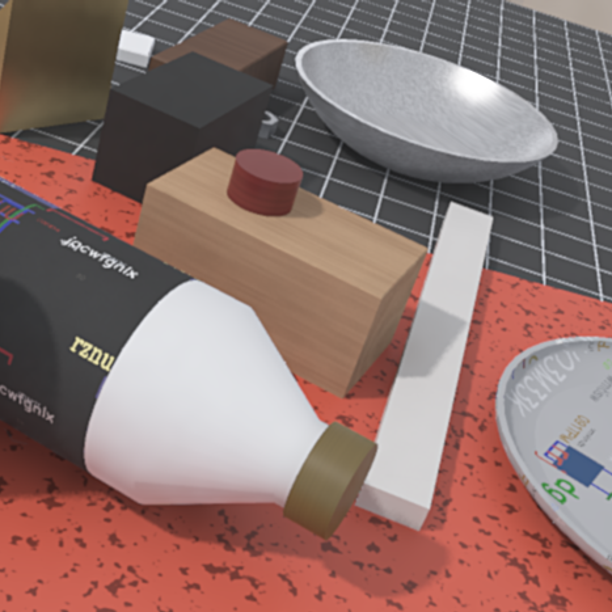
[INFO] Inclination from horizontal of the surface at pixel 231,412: 52°
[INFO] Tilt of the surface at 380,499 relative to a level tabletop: 90°
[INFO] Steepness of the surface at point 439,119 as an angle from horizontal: 30°
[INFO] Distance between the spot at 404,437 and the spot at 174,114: 171 mm
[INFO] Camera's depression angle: 30°
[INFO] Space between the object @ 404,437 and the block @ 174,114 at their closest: 96 mm
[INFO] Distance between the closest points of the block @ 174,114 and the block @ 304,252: 16 mm
